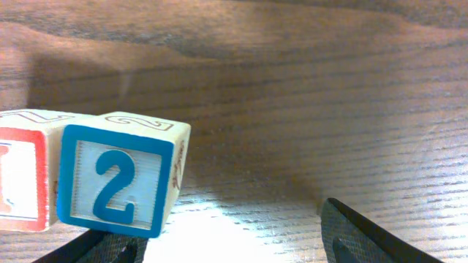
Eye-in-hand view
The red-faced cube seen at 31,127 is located 2.8 in from the end effector's fingertips.
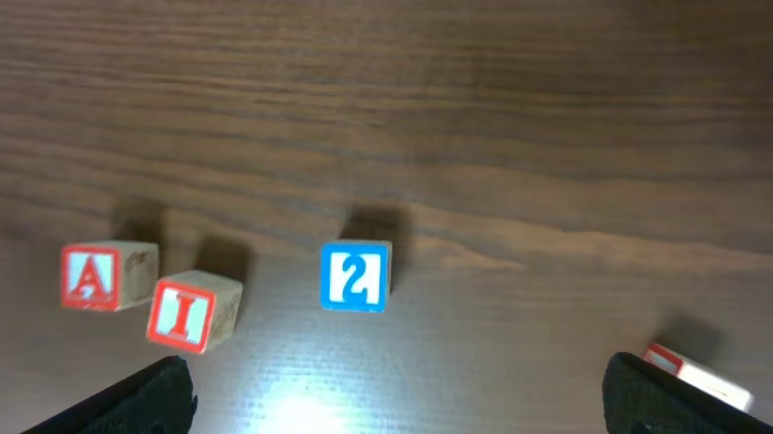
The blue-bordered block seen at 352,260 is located 3.9 in from the end effector's fingertips.
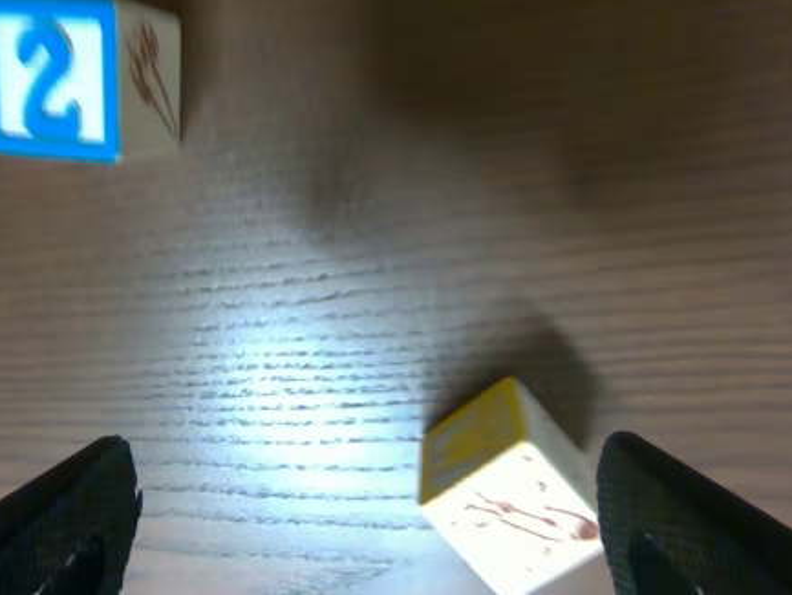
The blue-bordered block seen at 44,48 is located 3.8 in from the end effector's fingertips.
